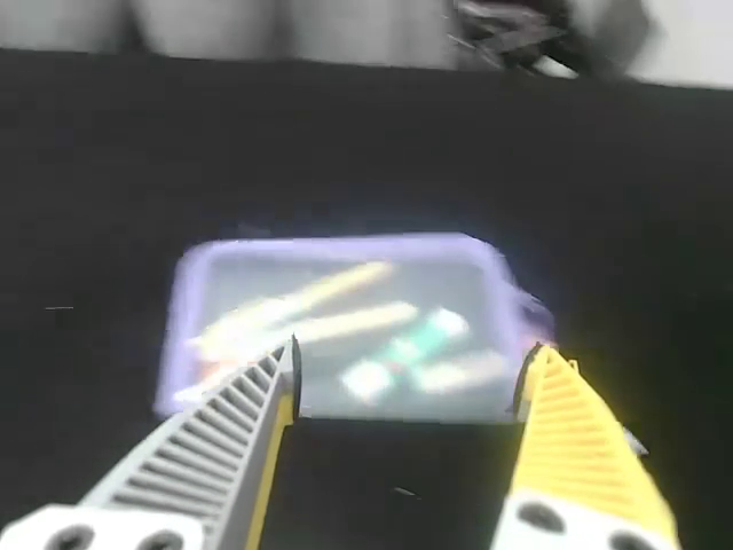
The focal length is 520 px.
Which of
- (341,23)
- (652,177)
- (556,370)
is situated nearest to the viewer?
(556,370)

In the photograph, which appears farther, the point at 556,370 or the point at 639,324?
the point at 639,324

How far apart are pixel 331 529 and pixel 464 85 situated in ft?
1.29

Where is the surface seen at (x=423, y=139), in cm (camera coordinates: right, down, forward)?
(6.0, -11.2, 45.4)

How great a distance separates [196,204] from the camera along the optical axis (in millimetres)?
415

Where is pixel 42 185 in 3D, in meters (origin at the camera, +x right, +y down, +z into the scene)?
(-0.252, -0.068, 0.424)

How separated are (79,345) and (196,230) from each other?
114 mm

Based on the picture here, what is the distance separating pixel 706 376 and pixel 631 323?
54 millimetres

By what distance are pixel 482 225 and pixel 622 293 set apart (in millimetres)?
110

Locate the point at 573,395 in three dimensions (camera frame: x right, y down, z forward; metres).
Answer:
(0.046, 0.027, 0.109)

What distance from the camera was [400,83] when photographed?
49.1 cm

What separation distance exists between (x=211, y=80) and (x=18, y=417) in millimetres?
326

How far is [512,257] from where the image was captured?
1.280ft

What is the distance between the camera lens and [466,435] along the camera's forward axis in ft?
1.05

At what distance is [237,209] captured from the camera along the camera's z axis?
41.2 centimetres

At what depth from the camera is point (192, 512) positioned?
3.09 inches

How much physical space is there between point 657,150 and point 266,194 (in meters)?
0.34

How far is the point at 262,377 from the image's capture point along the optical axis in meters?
0.12

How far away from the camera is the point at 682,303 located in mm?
371

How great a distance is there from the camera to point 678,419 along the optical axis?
32.7 centimetres

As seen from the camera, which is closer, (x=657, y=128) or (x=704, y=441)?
(x=704, y=441)

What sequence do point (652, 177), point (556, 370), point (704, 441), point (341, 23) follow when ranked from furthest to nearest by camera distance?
1. point (341, 23)
2. point (652, 177)
3. point (704, 441)
4. point (556, 370)

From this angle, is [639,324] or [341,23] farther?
[341,23]
